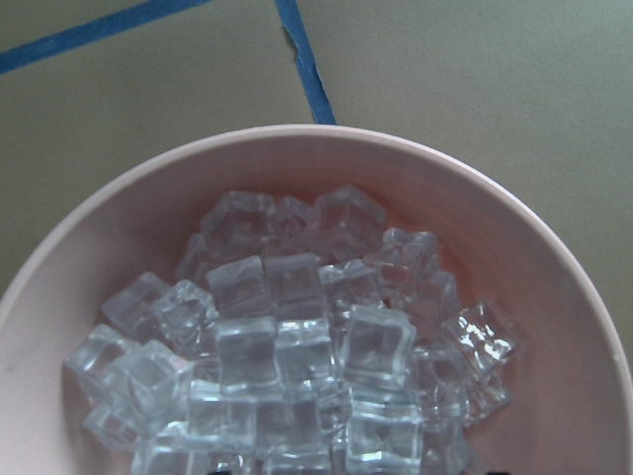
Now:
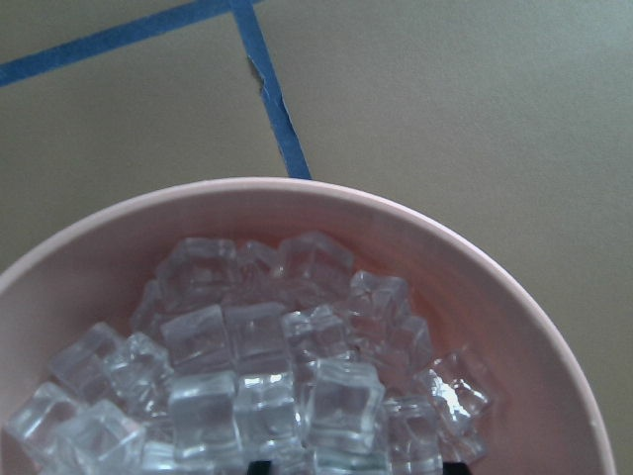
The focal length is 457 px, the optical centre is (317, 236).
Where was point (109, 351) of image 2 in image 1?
[157, 298]
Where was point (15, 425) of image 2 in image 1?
[75, 359]
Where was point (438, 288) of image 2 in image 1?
[467, 240]
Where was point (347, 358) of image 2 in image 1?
[379, 307]
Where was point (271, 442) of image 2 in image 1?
[308, 382]
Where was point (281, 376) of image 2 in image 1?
[317, 322]
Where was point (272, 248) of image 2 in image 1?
[308, 205]
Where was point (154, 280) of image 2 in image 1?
[198, 233]
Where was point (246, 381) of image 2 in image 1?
[284, 325]
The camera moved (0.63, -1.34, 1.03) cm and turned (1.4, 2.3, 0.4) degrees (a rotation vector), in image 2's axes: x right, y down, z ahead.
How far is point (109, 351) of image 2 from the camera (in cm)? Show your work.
In image 1: (157, 298)
Lens distortion: small
With the camera's turn undone = (157, 298) rotated by (-1.4, -2.3, -0.4) degrees = (136, 312)
Disparity in y = 312 - 351 = -39 px
Pixels from centre = 312 - 236 = 76 px
Depth = (focal length * move down - pixels from centre * move ahead) / disparity = (457 * (-1.34) - 76 * 1.03) / (-39) = (-612.38 - 78.28) / (-39) = -690.66 / (-39) = 17.7 cm
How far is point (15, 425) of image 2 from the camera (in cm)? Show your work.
In image 1: (75, 359)
Lens distortion: small
With the camera's turn undone = (75, 359) rotated by (-1.4, -2.3, -0.4) degrees = (50, 376)
Disparity in y = 376 - 425 = -49 px
Pixels from centre = 376 - 236 = 140 px
Depth = (focal length * move down - pixels from centre * move ahead) / disparity = (457 * (-1.34) - 140 * 1.03) / (-49) = (-612.38 - 144.2) / (-49) = -756.58 / (-49) = 15.4 cm
